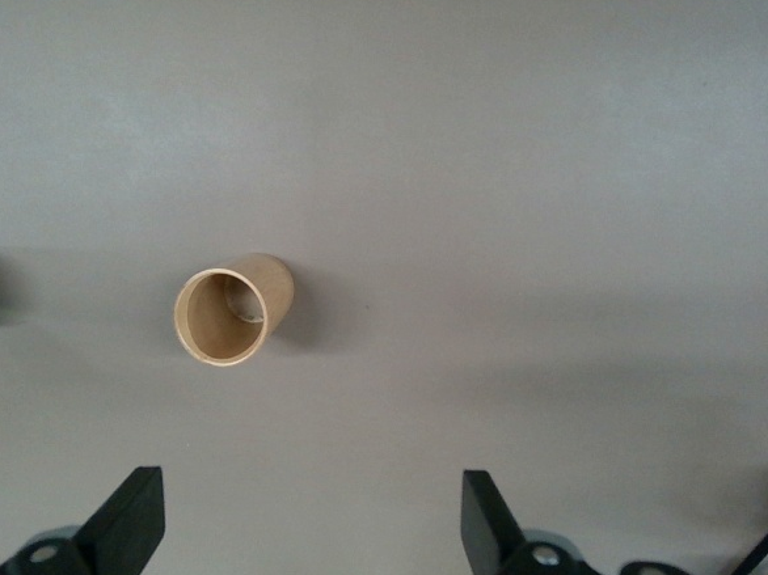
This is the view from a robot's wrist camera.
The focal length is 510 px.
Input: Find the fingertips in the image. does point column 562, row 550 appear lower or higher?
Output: In the image, point column 562, row 550 appears lower than the fingertips.
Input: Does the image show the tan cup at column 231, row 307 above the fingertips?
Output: Yes.
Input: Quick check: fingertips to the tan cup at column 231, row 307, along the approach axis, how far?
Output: I'd say 35.4 cm.
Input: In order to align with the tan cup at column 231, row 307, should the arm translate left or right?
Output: It's left for the tan cup at column 231, row 307.
